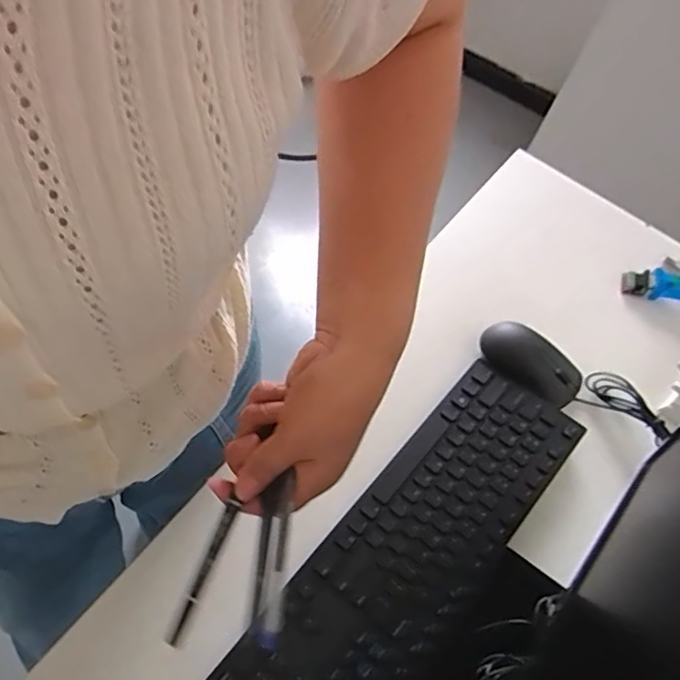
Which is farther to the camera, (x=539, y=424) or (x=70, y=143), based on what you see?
(x=539, y=424)

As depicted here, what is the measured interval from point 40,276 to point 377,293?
19.3 cm

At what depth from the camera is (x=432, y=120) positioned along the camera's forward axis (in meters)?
0.353

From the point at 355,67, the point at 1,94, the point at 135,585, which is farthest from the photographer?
the point at 135,585

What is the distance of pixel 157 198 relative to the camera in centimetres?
20.6

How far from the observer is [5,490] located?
13.12 inches

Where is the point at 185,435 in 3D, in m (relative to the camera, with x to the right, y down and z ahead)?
(-0.115, 0.071, 0.400)

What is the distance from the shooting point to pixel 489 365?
62.7cm

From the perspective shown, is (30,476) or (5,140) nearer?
(5,140)

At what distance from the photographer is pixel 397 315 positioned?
0.340m

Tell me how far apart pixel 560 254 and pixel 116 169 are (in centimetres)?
66.2

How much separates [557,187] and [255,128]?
0.672 m

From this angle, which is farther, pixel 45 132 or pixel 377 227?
pixel 377 227

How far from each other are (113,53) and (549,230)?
68.8 centimetres

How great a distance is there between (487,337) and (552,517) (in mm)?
200

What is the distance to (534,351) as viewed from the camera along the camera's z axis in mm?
637

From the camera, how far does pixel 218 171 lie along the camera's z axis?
22.0 cm

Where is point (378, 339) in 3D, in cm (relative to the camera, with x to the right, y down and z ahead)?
(2.1, 0.2, 33.4)

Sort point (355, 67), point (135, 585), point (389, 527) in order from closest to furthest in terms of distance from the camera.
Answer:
point (355, 67) < point (135, 585) < point (389, 527)

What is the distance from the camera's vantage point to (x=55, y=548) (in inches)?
18.61

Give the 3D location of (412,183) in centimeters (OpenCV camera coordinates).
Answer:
(3.9, -8.9, 35.5)

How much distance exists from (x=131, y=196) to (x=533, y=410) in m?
0.494

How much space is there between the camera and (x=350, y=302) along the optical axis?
0.340m
